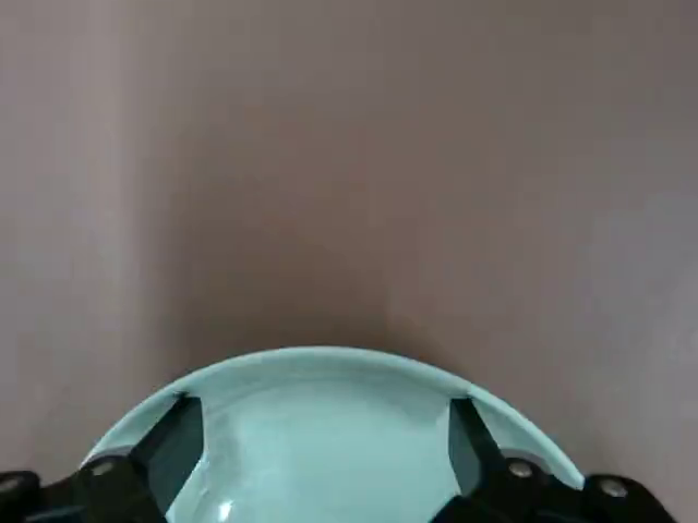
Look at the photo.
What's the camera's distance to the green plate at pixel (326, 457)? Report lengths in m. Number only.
0.158
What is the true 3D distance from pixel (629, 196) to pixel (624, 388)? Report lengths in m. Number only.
0.068
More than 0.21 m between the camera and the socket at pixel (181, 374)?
not visible
